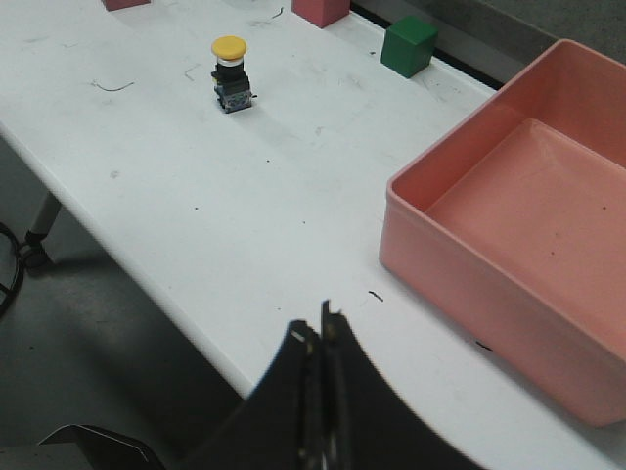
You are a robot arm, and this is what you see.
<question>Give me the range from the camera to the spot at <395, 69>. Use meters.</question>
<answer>About 0.628 m from the camera.</answer>
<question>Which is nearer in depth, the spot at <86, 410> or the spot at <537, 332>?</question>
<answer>Looks like the spot at <537, 332>.</answer>
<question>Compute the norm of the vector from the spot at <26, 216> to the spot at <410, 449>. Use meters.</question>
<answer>Around 1.478 m.</answer>
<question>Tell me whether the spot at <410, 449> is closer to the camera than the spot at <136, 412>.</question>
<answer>Yes.</answer>
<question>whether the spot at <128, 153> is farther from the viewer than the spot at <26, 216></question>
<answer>No.</answer>
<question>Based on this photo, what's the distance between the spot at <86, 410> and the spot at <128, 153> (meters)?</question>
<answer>0.767 m</answer>
